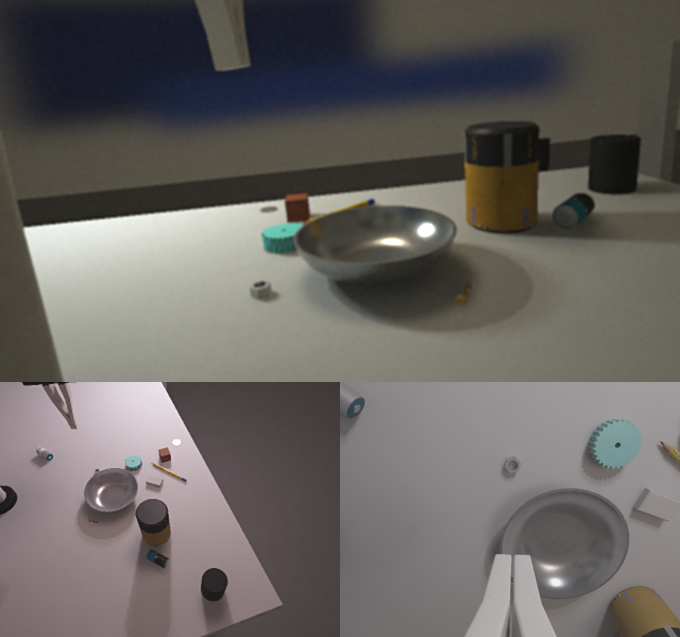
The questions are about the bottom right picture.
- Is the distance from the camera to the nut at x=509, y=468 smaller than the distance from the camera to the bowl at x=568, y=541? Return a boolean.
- true
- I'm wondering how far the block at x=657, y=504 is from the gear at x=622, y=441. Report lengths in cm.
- ~9.1cm
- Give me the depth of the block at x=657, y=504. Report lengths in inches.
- ~10.9in
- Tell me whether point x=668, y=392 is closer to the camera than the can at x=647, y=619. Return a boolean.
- true
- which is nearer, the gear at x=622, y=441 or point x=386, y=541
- the gear at x=622, y=441
